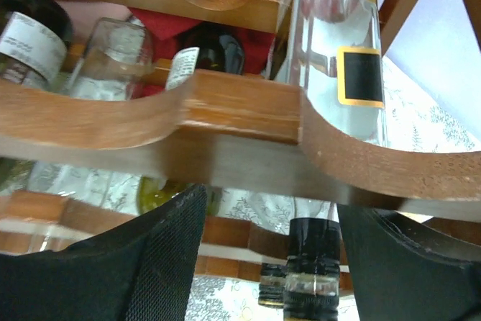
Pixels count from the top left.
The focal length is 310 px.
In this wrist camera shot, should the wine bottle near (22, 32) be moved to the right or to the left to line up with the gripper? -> Right.
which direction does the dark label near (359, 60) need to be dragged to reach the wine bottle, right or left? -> Left.
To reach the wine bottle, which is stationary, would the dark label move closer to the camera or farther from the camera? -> Farther.
